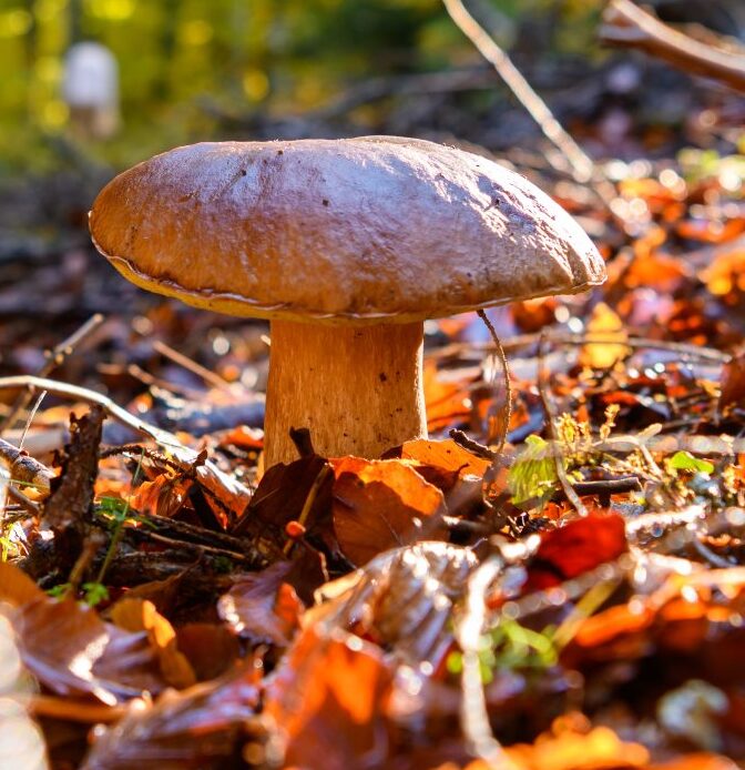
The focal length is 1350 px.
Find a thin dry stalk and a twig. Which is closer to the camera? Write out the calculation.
Thin dry stalk: at (553, 434), depth ≈ 40.7 cm
Twig: at (592, 341), depth ≈ 53.3 cm
Depths: 40.7 < 53.3
Answer: thin dry stalk
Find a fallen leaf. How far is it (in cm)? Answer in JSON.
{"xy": [400, 599], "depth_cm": 33.7}
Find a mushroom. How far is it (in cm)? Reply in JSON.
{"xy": [338, 265], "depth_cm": 37.3}
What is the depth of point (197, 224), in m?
0.387
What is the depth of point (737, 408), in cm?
49.0
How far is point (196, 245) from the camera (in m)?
0.384
